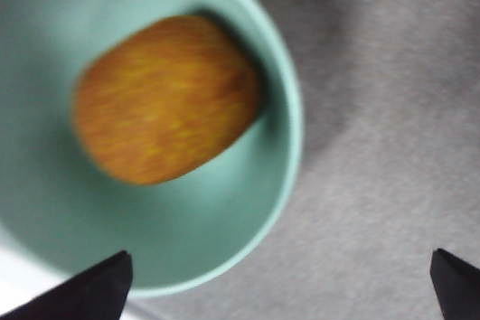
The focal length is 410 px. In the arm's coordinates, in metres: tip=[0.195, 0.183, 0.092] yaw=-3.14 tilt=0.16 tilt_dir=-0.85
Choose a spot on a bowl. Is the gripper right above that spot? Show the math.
Bowl: pixel (61, 5)
Going straight down, the gripper lands at: (298, 188)
Error right in the picture ≈ -0.087 m
Error up in the picture ≈ 0.077 m
Picture right, in the arm's axes = (cos(yaw), sin(yaw)) = (cos(-3.14), sin(-3.14)) = (-1.000, -0.002)
Picture up, in the arm's axes = (-sin(yaw), cos(yaw)) = (0.002, -1.000)
Move = error right × picture right + error up × picture up = -0.087 × (-1.000, -0.002) + 0.077 × (0.002, -1.000) = (0.087, -0.077) m
New position = tip + move = (0.195, 0.183) + (0.087, -0.077) = (0.282, 0.106) m
Length of the move = √(0.087² + (-0.077)²) = 0.116 m
Lined up (within 0.02 m)? 0.116 ≥ 0.02, so no
